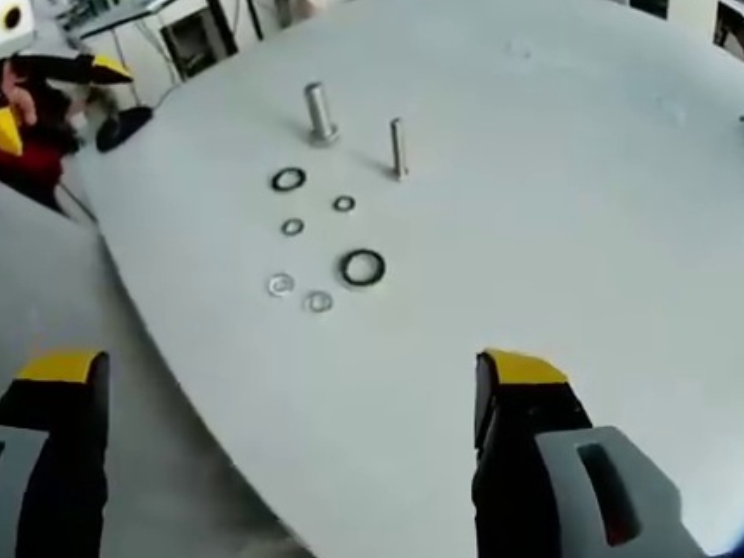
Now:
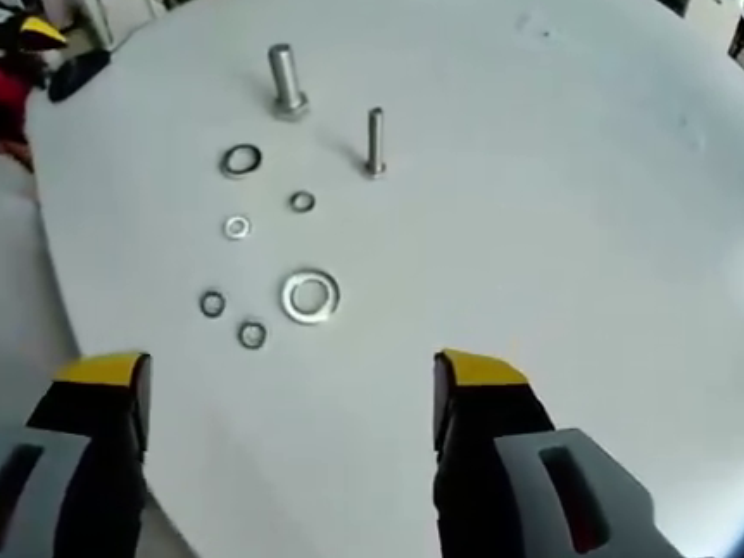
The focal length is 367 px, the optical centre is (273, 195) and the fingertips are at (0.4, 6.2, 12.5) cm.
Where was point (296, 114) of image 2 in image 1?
[329, 141]
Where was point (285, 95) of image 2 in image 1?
[320, 126]
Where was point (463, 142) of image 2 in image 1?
[470, 145]
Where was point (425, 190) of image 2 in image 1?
[444, 184]
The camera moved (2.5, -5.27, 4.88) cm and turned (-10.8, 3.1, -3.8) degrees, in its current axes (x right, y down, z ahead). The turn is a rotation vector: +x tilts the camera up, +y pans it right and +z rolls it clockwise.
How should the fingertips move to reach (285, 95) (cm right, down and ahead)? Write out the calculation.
Same point in image 1: (320, 126)
Lens distortion: small
Without the rotation = (320, 126) rotated by (10.8, -3.1, 3.8) degrees = (309, 54)
Disparity in y = 54 - 95 = -41 px
Pixels from centre = 54 - 195 = -141 px
Depth = (focal length * move down - pixels from centre * move ahead) / disparity = (367 * (-5.27) - (-141) * 4.88) / (-41) = (-1934.09 - (-688.08)) / (-41) = -1246.01 / (-41) = 30.4 cm
Right of the camera: about 1.0 cm
Down from the camera: about -8.5 cm
From the fingertips = (right, down, depth) - fingertips = (1.0, -8.5, 30.4) - (0.4, 6.2, 12.5) = (0.6, -14.7, 17.9) cm
Would closing now pinch that exact spot? no
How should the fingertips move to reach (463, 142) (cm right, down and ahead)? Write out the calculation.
Same point in image 1: (470, 145)
Lens distortion: large, but it mostly cancels out here
Without the rotation = (470, 145) rotated by (10.8, -3.1, 3.8) degrees = (458, 87)
Disparity in y = 87 - 142 = -55 px
Pixels from centre = 87 - 195 = -108 px
Depth = (focal length * move down - pixels from centre * move ahead) / disparity = (367 * (-5.27) - (-108) * 4.88) / (-55) = (-1934.09 - (-527.04)) / (-55) = -1407.05 / (-55) = 25.6 cm
Right of the camera: about 14.8 cm
Down from the camera: about -4.1 cm
From the fingertips = (right, down, depth) - fingertips = (14.8, -4.1, 25.6) - (0.4, 6.2, 12.5) = (14.4, -10.3, 13.1) cm
Would closing now pinch that exact spot? no
